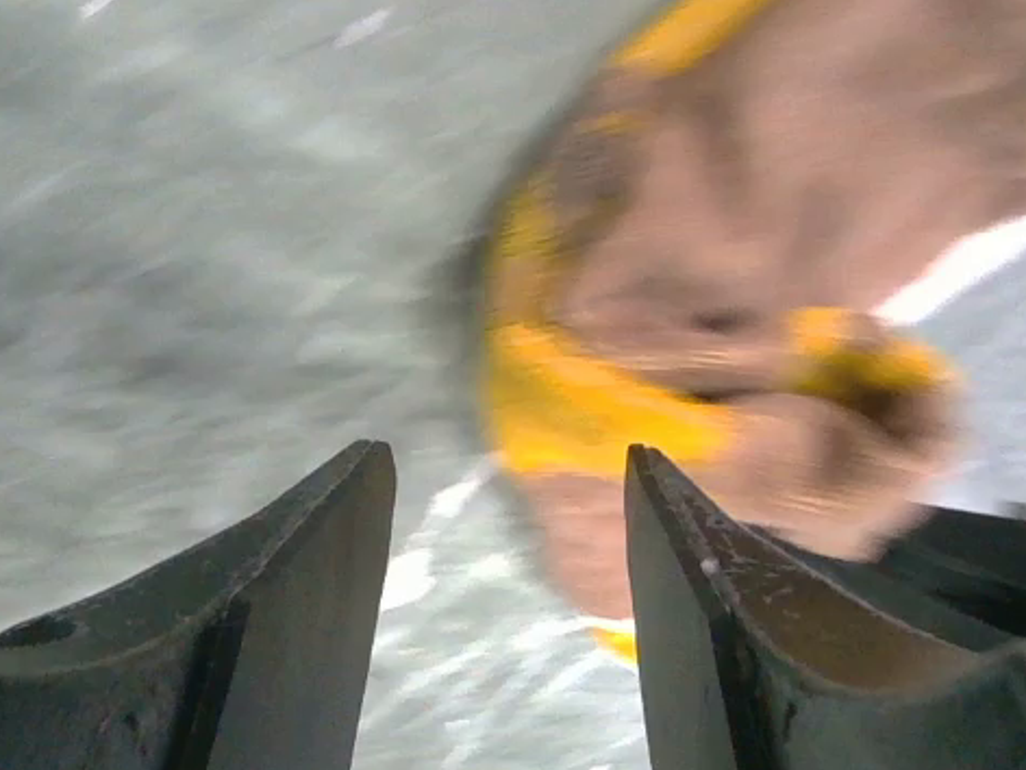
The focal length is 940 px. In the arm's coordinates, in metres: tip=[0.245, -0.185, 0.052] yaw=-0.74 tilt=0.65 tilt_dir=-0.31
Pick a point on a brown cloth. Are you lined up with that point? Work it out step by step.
Brown cloth: at (772, 177)
Going straight down, the gripper lands at: (376, 324)
Error right in the picture: about 0.074 m
Error up in the picture: about 0.021 m
Picture right, in the arm's axes = (cos(yaw), sin(yaw)) = (cos(-0.74), sin(-0.74)) = (0.738, -0.674)
Picture up, in the arm's axes = (-sin(yaw), cos(yaw)) = (0.674, 0.738)
Move = error right * picture right + error up * picture up = 0.074 * (0.738, -0.674) + 0.021 * (0.674, 0.738) = (0.069, -0.034) m
Goal = tip + move = (0.245, -0.185) + (0.069, -0.034) = (0.314, -0.219) m
Distance to move = sqrt(0.069^2 + (-0.034)^2) = 0.077 m
Lined up (within 0.02 m)? 0.077 >= 0.02, so no
